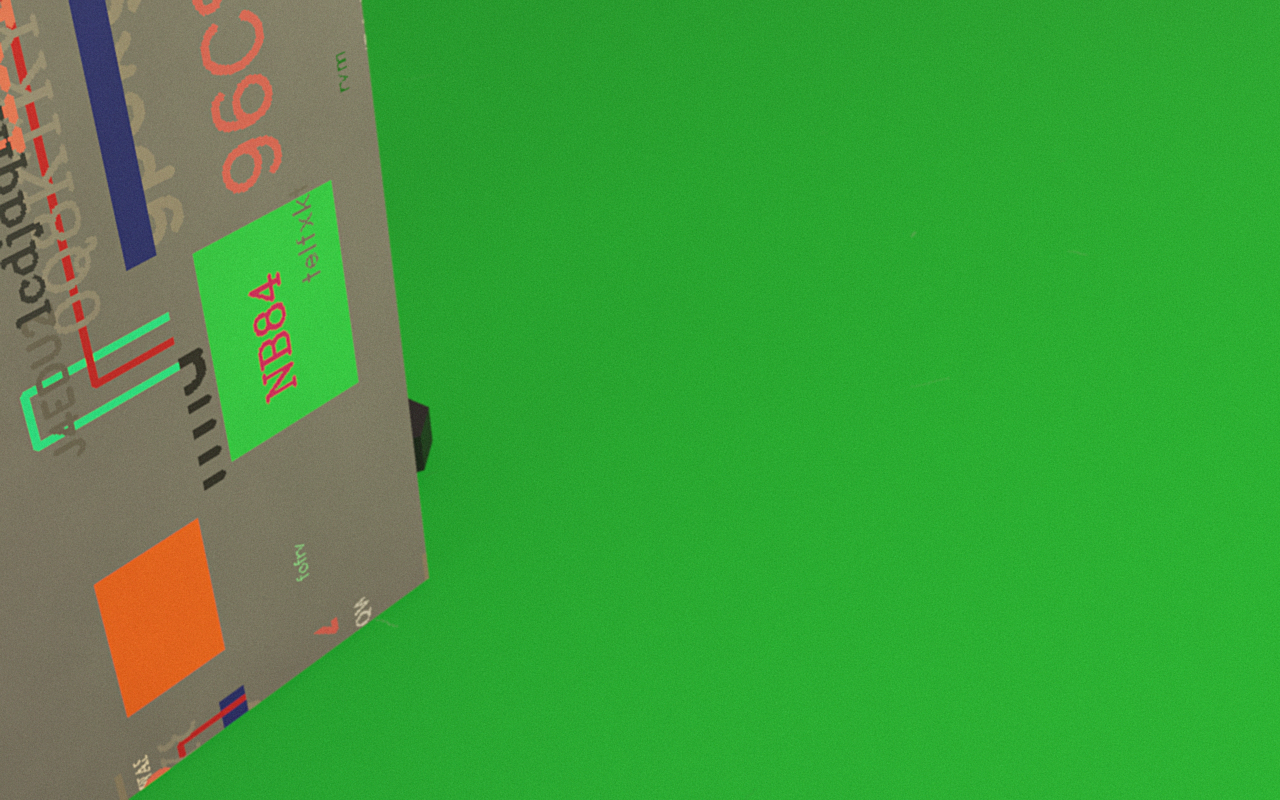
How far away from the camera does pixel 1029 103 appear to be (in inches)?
22.81

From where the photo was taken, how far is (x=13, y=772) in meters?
0.335

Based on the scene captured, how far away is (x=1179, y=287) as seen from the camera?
49.6 centimetres

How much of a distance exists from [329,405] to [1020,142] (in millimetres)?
270

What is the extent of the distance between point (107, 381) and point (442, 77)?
0.302m

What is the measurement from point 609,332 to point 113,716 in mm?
178

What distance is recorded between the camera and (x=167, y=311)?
32.3 centimetres

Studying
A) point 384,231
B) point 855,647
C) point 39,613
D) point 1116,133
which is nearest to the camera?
point 39,613

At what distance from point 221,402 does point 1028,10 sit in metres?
0.377

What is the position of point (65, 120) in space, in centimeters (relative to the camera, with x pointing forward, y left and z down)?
(29.2, 8.8, -4.3)

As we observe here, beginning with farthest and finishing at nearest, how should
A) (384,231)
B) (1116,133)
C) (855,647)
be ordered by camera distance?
(1116,133) → (855,647) → (384,231)

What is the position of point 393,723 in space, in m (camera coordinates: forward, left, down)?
(0.376, 0.048, 0.064)

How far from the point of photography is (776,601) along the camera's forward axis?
0.402m

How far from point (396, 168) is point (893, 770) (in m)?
0.265

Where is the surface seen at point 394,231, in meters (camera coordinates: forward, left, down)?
(0.528, 0.068, -0.046)

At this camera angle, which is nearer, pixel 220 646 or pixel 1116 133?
pixel 220 646

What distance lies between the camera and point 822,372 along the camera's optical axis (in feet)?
1.538

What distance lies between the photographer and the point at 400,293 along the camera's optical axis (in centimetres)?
50.2

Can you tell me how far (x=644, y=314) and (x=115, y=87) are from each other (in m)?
0.212

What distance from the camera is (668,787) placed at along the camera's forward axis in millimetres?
361

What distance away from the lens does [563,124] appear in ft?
1.888

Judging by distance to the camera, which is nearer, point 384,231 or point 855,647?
point 384,231

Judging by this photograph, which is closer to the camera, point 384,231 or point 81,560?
point 81,560
